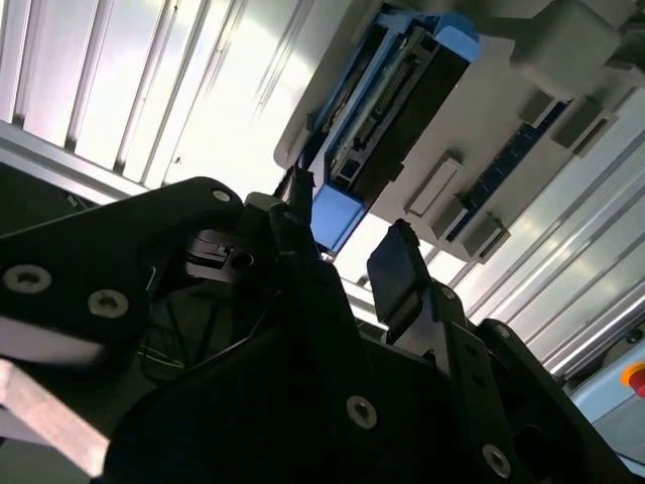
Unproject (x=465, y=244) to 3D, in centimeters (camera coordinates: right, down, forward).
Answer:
(12.8, 0.4, 35.4)

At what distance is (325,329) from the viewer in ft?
0.251

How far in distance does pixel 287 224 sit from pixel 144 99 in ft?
0.825

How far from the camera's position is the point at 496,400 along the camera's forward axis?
0.080 meters

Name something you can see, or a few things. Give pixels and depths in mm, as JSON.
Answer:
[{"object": "ribbed silver metal tabletop", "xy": [203, 101], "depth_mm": 304}]

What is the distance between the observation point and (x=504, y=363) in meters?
0.106

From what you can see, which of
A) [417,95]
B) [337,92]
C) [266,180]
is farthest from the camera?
[266,180]

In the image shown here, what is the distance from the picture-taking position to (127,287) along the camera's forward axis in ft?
0.224

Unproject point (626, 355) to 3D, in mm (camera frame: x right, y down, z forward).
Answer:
(305, 115, 394)

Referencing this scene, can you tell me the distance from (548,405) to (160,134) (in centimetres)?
31.3

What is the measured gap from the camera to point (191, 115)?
310 millimetres

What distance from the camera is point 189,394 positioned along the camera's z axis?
6.4 centimetres

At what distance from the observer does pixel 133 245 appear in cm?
7.7

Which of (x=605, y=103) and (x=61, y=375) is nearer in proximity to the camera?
(x=61, y=375)

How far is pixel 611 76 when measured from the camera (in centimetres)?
28.0

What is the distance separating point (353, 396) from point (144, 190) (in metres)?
0.326

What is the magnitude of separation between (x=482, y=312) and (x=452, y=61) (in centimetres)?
32.4

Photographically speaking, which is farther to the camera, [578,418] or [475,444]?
[578,418]
